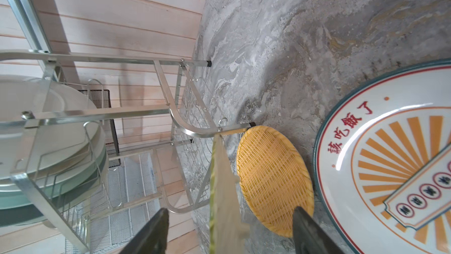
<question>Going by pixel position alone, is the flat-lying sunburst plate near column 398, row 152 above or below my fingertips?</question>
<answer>The flat-lying sunburst plate near column 398, row 152 appears above the fingertips in the photo.</answer>
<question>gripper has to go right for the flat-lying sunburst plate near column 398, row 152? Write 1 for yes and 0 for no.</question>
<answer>1</answer>
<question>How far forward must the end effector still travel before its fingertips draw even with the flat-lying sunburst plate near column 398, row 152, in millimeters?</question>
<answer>About 70 mm along the axis.</answer>
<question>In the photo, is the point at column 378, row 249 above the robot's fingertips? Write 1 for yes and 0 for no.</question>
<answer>0.</answer>
